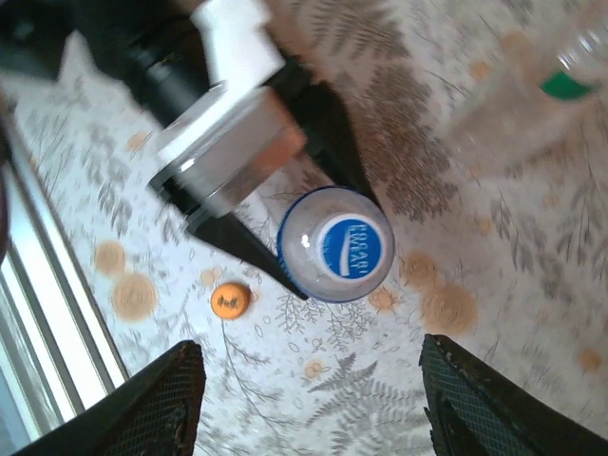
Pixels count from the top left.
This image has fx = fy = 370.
Question: To grab the Pocari Sweat bottle at (334, 239) from the side while staying clear of the orange cap at (231, 296), approach from its right or left side, camera's view?
Answer: right

Question: On a slide of this picture viewed from its printed side, which way from the Pocari Sweat bottle at (334, 239) is the orange cap at (231, 296), left or right?
Answer: left

Question: Towing the Pocari Sweat bottle at (334, 239) and the orange cap at (231, 296) away from the lens together, is the orange cap at (231, 296) the trailing one?
Answer: no

Question: Making a collage where they overlap and the real depth order is kept, which of the Pocari Sweat bottle at (334, 239) or the orange cap at (231, 296) goes behind?
Answer: the orange cap

